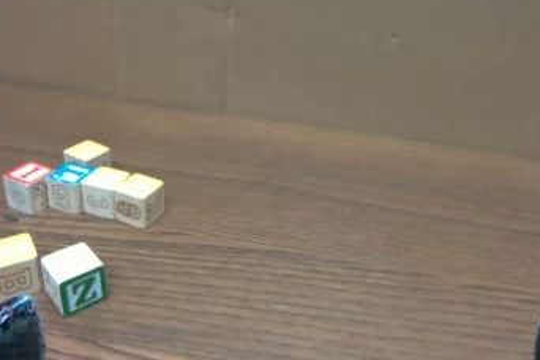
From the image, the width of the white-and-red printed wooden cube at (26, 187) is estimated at 1.3 inches.
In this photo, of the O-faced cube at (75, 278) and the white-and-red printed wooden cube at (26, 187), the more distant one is the white-and-red printed wooden cube.
